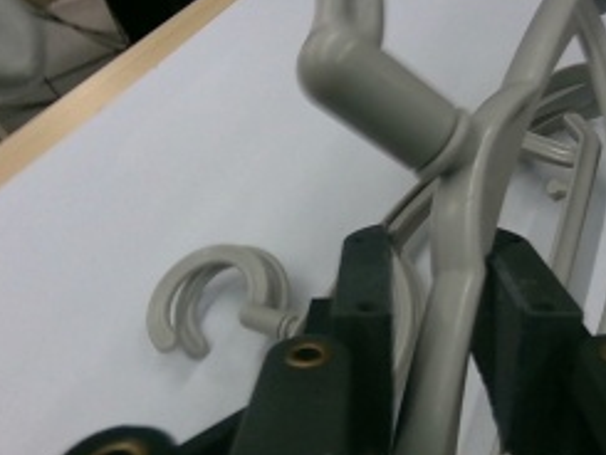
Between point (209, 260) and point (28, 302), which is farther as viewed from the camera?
point (28, 302)

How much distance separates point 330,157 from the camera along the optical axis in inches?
14.44

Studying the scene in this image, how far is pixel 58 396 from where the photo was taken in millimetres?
287

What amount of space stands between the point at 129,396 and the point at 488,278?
23.3 centimetres

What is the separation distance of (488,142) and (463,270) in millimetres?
22

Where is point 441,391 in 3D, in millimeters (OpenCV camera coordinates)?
(21, 25, 78)

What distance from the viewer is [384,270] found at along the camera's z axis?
88mm

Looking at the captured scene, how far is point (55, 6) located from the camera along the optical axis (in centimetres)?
165.1

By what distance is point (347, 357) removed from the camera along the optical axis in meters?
0.071

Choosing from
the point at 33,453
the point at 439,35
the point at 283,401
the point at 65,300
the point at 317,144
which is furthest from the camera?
the point at 439,35

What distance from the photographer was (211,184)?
0.376 m

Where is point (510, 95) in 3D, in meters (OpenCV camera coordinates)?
(0.036, -0.023, 0.090)

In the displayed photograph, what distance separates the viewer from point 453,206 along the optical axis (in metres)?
0.086

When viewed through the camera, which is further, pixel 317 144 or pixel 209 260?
pixel 317 144

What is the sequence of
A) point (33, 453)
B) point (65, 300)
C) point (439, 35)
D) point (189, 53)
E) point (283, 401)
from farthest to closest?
point (189, 53)
point (439, 35)
point (65, 300)
point (33, 453)
point (283, 401)

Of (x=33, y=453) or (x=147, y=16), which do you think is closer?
(x=33, y=453)

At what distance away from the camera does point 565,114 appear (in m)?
0.295

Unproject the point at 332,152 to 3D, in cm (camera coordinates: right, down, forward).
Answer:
(2.1, -5.1, 36.9)

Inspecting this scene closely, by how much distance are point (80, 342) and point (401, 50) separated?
316mm

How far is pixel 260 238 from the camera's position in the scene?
0.328 meters

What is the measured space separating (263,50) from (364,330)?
45.2 cm

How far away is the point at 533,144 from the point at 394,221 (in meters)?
0.093

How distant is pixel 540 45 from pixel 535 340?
7.4 centimetres
